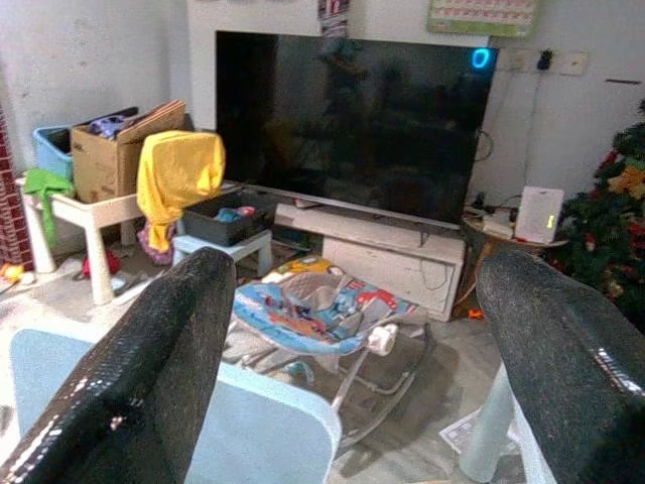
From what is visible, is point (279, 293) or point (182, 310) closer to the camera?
point (182, 310)

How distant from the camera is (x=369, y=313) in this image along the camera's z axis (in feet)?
4.371

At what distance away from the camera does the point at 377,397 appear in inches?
48.34

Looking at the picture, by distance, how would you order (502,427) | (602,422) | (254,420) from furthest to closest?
1. (502,427)
2. (254,420)
3. (602,422)

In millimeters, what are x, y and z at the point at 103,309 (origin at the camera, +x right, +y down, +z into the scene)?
(-822, 264, 1545)

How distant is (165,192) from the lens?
145.0cm

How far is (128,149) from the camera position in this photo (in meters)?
1.475

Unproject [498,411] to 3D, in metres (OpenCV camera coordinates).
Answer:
(0.412, 0.397, 0.935)

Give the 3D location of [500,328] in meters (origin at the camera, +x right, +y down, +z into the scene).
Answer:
(0.040, 0.020, 0.091)

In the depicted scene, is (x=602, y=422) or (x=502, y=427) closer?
(x=602, y=422)

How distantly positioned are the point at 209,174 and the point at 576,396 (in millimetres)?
1644

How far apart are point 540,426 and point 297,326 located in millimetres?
1048

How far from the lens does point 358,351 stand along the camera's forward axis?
1.033 meters

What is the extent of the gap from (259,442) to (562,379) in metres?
0.378

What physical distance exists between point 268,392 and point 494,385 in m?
0.748

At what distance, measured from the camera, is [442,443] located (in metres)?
1.104

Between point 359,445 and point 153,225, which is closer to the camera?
point 359,445

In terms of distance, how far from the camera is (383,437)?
1.109 m

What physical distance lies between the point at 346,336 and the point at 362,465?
0.353m

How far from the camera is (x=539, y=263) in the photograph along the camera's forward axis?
0.088 metres

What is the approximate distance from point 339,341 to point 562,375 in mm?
1039

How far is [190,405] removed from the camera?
72 millimetres

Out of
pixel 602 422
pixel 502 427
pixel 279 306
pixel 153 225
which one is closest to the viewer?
pixel 602 422
